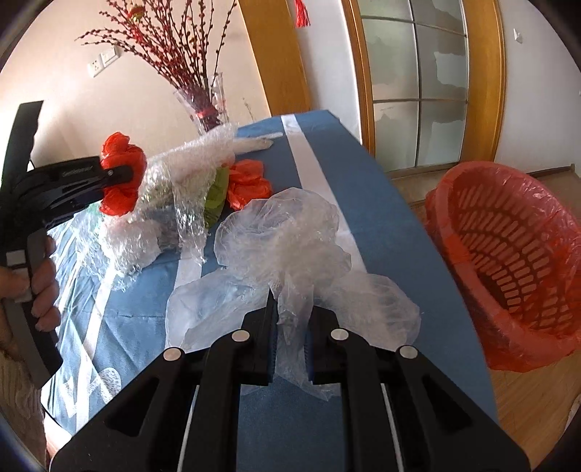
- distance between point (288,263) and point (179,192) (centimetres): 16.8
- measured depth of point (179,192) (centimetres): 20.7
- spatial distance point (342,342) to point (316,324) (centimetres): 1.2
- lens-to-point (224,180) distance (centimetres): 22.3
